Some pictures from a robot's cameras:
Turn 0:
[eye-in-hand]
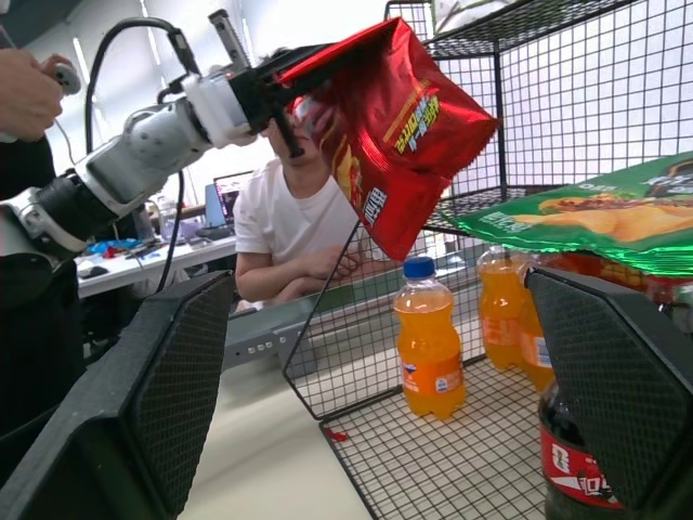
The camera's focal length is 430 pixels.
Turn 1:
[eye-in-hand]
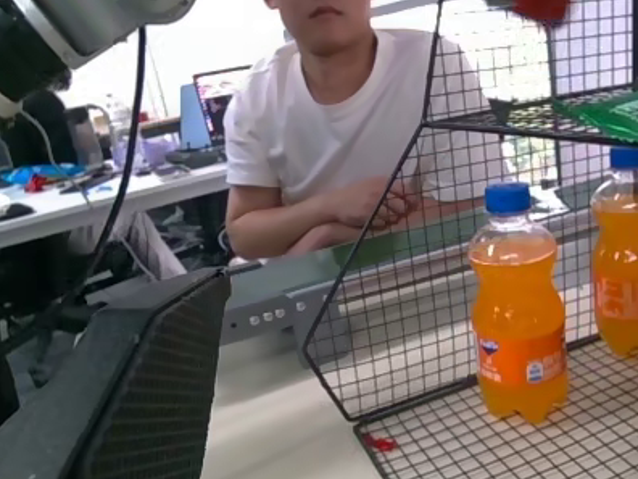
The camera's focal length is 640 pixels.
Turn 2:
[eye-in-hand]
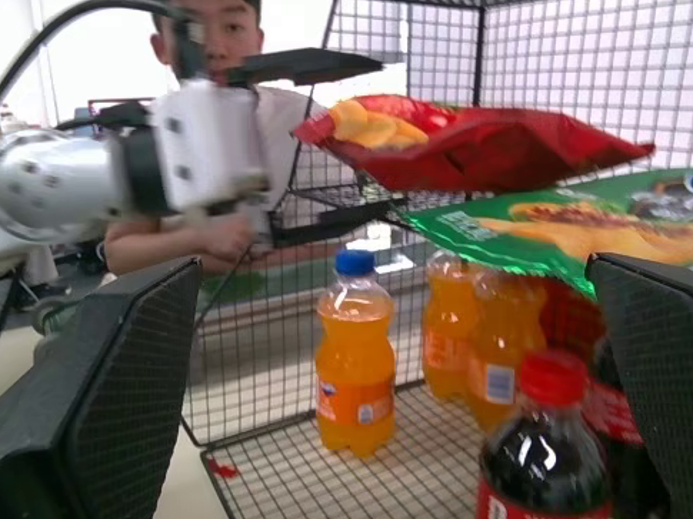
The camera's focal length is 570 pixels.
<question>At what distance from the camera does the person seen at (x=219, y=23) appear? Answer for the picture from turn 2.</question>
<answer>From where the picture was taken, the person seen at (x=219, y=23) is about 32.8 in away.</answer>
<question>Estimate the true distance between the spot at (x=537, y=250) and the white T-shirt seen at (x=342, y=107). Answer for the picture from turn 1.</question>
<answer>A straight line from the spot at (x=537, y=250) to the white T-shirt seen at (x=342, y=107) would be 26.9 in long.</answer>
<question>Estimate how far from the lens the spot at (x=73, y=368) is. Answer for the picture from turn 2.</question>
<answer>The distance between the lens and the spot at (x=73, y=368) is 2.5 in.</answer>
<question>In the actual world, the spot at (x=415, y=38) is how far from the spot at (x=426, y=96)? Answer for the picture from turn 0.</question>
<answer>The Euclidean distance from the spot at (x=415, y=38) to the spot at (x=426, y=96) measures 1.7 in.</answer>
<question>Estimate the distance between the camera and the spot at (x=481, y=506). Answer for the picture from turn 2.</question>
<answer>Judging by eye, the spot at (x=481, y=506) is 11.0 in from the camera.</answer>
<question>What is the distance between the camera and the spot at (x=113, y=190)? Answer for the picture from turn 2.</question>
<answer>The picture puts the spot at (x=113, y=190) at a depth of 10.9 in.</answer>
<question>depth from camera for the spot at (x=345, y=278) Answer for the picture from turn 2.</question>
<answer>The spot at (x=345, y=278) appears at a camera distance of 16.2 in.</answer>
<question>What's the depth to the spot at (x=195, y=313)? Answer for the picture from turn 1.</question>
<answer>Looking through the camera, the spot at (x=195, y=313) is about 3.5 in away.</answer>
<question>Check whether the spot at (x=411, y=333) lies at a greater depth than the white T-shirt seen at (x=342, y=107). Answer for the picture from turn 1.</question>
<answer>no</answer>
